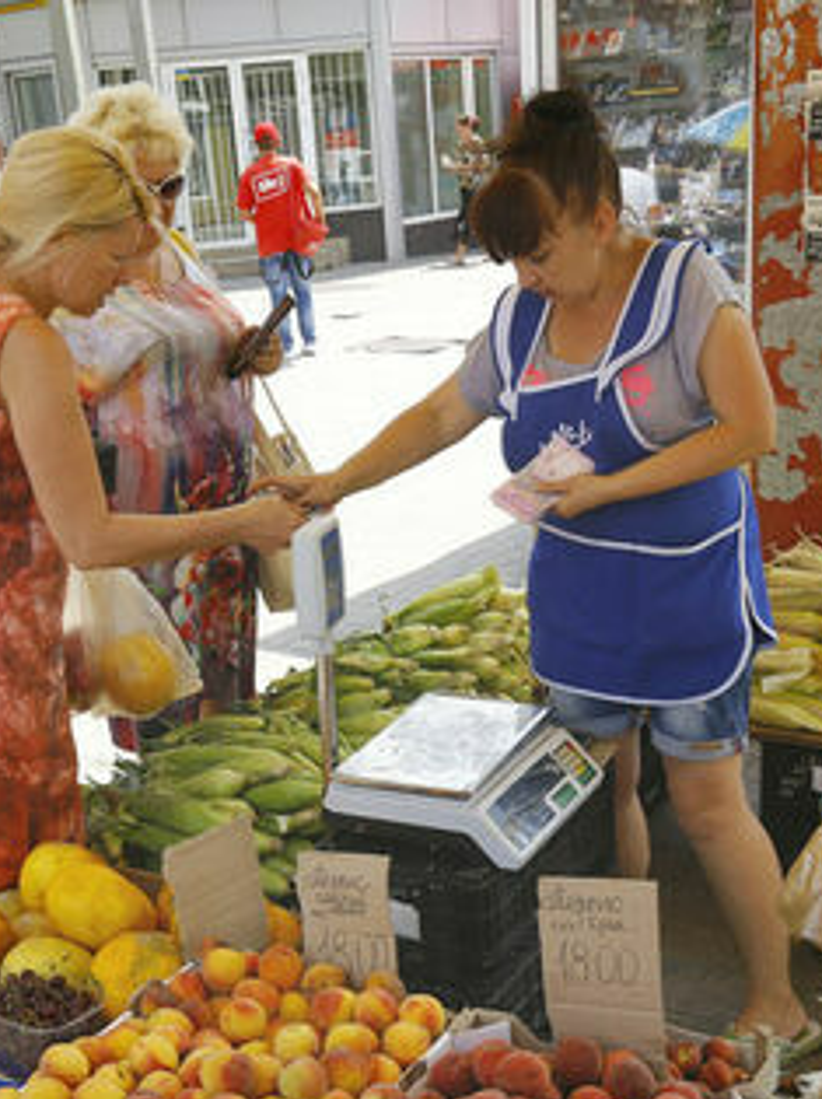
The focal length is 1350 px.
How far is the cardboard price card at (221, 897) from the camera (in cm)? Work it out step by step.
Edge pixels: (231, 817), (253, 949)
True size ≈ 22.8 cm
Size in pixels = √((253 − 231)² + (949 − 817)²) = 134 px
Depth = focal length × true size ÷ size in pixels = 1350 × 22.8 ÷ 134 = 229.7 cm
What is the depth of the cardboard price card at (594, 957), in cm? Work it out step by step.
Edge pixels: (595, 878), (607, 1046)
True size ≈ 24.0 cm
Size in pixels = √((607 − 595)² + (1046 − 878)²) = 168 px
Depth = focal length × true size ÷ size in pixels = 1350 × 24.0 ÷ 168 = 192.9 cm
